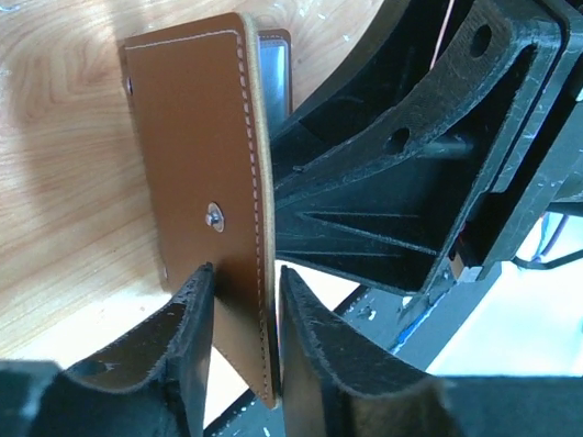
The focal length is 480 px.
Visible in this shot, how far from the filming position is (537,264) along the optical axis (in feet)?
1.458

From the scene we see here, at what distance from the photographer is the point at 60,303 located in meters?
0.166

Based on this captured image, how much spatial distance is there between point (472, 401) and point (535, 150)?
0.119 metres

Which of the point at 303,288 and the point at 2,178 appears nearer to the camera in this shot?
the point at 303,288

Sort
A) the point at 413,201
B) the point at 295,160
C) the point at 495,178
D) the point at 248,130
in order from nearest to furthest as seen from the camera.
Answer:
the point at 248,130 → the point at 495,178 → the point at 413,201 → the point at 295,160

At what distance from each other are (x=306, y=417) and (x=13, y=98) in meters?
0.131

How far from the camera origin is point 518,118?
0.123m

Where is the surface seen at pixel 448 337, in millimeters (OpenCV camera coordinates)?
(131, 101, 412)

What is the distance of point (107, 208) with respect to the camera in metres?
0.171

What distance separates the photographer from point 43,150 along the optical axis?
0.494ft

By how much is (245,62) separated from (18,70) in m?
0.083

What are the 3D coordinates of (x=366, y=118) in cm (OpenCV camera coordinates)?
(2.7, -3.7, 17.8)

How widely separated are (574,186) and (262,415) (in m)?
0.191

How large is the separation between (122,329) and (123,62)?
10.4 centimetres

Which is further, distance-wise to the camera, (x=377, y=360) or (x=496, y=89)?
(x=496, y=89)

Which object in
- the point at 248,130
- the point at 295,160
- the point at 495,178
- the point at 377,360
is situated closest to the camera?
the point at 377,360

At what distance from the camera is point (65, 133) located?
155 mm

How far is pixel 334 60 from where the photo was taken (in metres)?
0.245

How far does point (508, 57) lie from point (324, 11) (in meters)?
0.142

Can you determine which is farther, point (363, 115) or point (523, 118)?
point (363, 115)

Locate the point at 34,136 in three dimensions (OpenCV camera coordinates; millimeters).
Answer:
(-84, -27, 148)

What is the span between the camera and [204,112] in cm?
12.6

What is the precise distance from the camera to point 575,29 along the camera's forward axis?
10.9 cm
